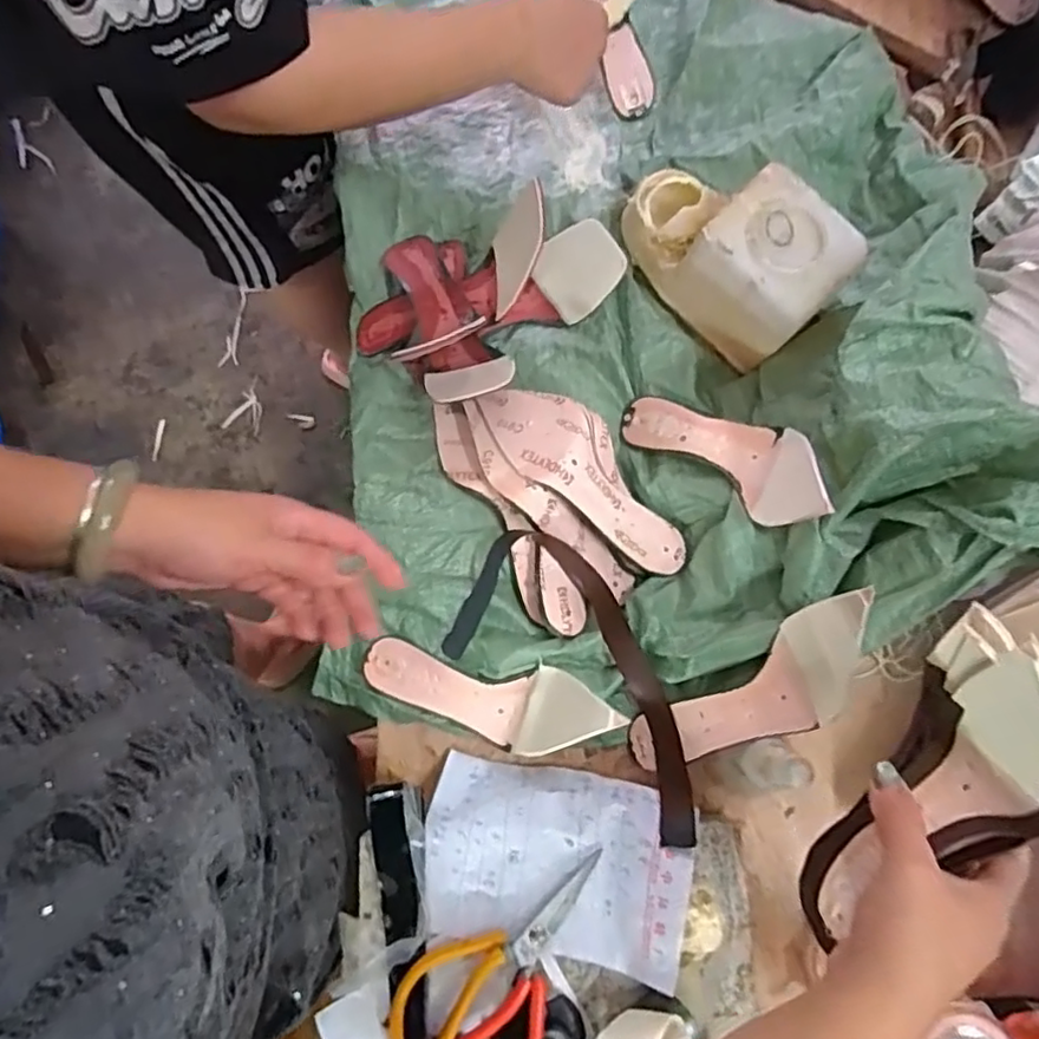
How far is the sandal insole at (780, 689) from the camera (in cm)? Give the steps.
Edge pixels: (634, 757), (872, 597)
True size ≈ 22.2 cm
Apparent size = √((872 - 634)² + (757 - 597)²) = 287 px
Focal length ≈ 720 px
Distance from the camera = focal length × true size / apparent size = 720 × 22.2 / 287 = 55.7 cm
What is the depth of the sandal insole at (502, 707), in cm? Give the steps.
Edge pixels: (363, 672), (629, 723)
True size ≈ 22.7 cm
Apparent size = √((629 - 363)² + (723 - 672)²) = 271 px
Distance from the camera = focal length × true size / apparent size = 720 × 22.7 / 271 = 60.3 cm
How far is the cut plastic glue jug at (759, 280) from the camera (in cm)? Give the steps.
Edge pixels: (656, 172), (815, 316)
True size ≈ 19.4 cm
Apparent size = √((815 - 656)² + (316 - 172)²) = 215 px
Distance from the camera = focal length × true size / apparent size = 720 × 19.4 / 215 = 65.0 cm
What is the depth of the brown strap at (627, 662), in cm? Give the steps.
Edge pixels: (455, 617), (696, 832)
True size ≈ 27.1 cm
Apparent size = √((696 - 455)² + (832 - 617)²) = 323 px
Distance from the camera = focal length × true size / apparent size = 720 × 27.1 / 323 = 60.4 cm
